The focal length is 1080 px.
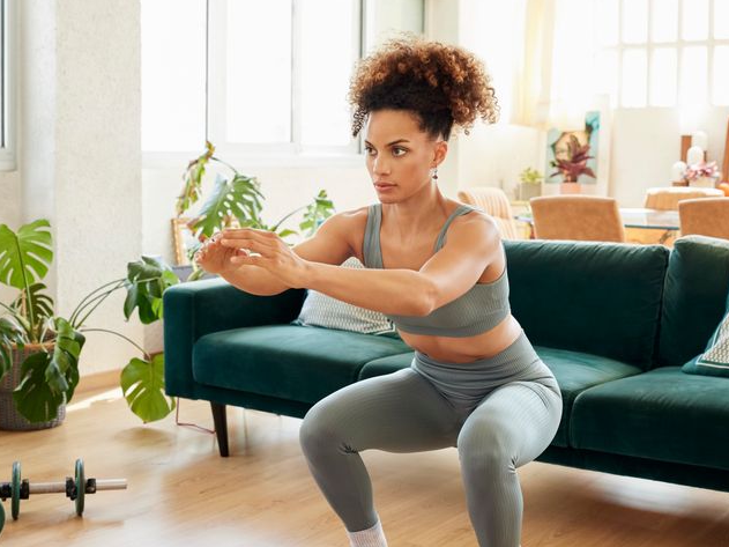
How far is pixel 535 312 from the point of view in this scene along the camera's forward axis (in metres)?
3.74

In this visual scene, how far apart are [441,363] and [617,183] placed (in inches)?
217

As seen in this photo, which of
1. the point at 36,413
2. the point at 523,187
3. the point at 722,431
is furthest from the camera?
the point at 523,187

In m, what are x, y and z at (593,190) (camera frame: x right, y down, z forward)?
(1.64, -0.60, 7.70)

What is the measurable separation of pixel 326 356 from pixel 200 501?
0.59 m

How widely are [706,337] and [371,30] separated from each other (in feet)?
13.4

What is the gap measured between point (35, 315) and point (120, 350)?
32.9 inches

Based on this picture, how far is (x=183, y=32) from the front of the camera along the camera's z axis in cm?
567

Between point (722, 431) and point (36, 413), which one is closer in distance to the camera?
point (722, 431)

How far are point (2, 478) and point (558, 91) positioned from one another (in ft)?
17.4

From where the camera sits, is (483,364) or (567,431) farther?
(567,431)

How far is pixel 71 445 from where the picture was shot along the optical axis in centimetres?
401

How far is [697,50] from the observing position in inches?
288

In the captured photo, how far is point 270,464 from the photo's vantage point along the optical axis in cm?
374

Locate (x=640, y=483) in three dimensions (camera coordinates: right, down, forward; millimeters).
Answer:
(907, 689, 3577)

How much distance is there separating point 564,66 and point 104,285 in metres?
4.13

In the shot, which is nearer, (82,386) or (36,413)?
(36,413)

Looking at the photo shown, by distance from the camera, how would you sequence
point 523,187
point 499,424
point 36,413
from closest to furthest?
point 499,424, point 36,413, point 523,187

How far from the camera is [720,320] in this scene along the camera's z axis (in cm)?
338

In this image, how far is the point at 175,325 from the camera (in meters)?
3.92

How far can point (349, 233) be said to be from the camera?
2.53m

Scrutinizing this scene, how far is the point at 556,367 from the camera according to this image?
3303 millimetres

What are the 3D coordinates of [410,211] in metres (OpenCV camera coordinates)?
(0.10, -0.14, 2.43)
